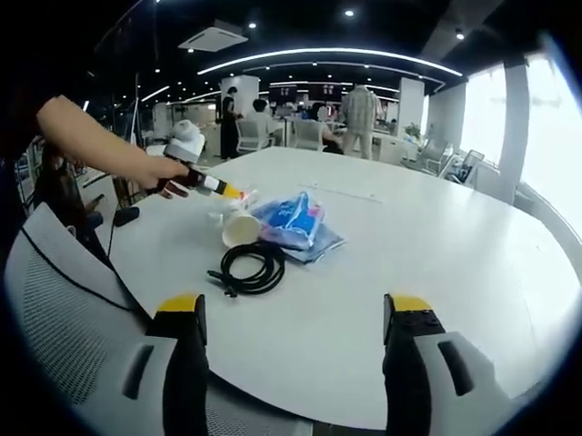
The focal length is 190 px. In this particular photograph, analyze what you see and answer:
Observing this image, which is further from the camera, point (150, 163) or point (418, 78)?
point (418, 78)

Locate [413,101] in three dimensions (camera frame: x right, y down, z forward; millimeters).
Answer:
(3365, -3193, 3961)

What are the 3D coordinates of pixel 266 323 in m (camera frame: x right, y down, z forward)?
(-0.036, 0.144, 0.221)

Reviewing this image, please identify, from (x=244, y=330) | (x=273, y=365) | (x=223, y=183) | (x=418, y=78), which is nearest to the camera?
(x=273, y=365)

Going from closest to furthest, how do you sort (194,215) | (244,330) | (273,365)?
(273,365), (244,330), (194,215)

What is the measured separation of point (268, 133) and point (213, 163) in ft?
4.678

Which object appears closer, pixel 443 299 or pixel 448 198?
pixel 443 299

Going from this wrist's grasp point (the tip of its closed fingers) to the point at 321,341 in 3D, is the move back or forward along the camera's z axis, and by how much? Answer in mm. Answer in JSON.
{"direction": "forward", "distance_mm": 71}

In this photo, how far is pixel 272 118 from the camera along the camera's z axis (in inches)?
122.36

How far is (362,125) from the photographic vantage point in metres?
2.442

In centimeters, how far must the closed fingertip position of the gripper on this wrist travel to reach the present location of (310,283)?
16.8

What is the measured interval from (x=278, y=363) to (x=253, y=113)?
11.121 ft

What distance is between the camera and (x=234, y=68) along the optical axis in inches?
171.21

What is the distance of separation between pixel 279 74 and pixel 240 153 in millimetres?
3946

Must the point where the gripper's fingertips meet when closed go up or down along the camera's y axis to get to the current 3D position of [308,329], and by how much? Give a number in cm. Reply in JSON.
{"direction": "down", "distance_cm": 9.3}

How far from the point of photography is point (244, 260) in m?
0.328

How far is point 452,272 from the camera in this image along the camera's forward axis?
0.283 m

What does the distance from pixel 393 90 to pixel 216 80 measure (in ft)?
17.922

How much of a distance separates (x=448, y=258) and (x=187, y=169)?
0.567 metres

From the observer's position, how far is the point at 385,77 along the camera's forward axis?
4.204m

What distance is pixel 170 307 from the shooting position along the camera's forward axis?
0.081m

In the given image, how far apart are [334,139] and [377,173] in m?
1.973

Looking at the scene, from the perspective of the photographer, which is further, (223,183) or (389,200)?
(389,200)

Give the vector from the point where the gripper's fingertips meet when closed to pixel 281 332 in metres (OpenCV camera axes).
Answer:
(-0.027, 0.096, 0.082)

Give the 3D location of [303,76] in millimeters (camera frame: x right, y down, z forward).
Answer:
(282, -4244, 4831)

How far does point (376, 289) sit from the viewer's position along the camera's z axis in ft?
0.890

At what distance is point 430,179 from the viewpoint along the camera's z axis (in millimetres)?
862
